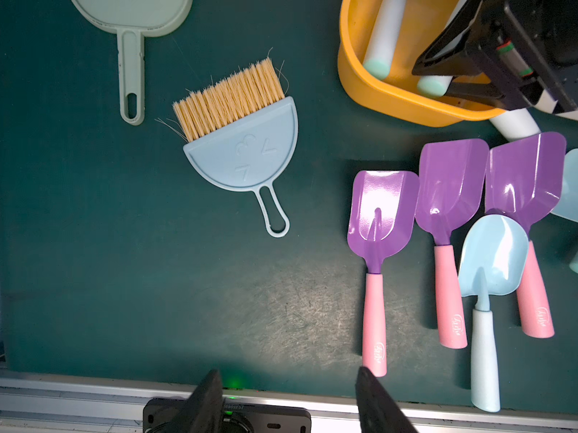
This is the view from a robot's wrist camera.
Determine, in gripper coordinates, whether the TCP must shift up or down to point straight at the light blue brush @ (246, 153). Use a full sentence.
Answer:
To aim directly at the light blue brush @ (246, 153), the end effector must shift, in its own frame, up.
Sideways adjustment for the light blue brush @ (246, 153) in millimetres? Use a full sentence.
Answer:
The sideways correction needed to align the end effector with the light blue brush @ (246, 153) is 44 millimeters left.
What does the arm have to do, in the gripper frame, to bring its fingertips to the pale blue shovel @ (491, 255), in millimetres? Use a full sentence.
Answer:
The fingertips will meet the pale blue shovel @ (491, 255) after a gripper-frame move of 219 millimeters right, 54 millimeters down and 160 millimeters forward.
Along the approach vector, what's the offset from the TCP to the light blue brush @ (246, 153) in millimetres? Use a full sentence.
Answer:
For the fingertips to be even with the light blue brush @ (246, 153), the arm must advance 195 millimeters.
